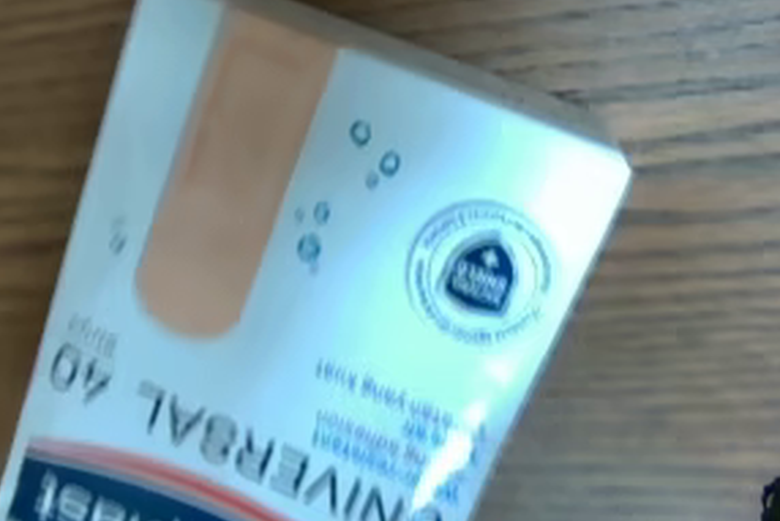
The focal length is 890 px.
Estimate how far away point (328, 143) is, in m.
0.14
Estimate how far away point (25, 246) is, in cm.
19.3
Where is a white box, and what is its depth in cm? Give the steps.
Position in the image: (347, 205)
Edge pixels: (67, 253), (511, 420)
Span in pixels = √((511 - 67)² + (420 - 253)²) = 474 px
Real span ≈ 7.9 cm
Distance from the camera = focal length · real span / span in pixels = 890 · 7.9 / 474 = 14.8 cm
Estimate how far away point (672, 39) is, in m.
0.16
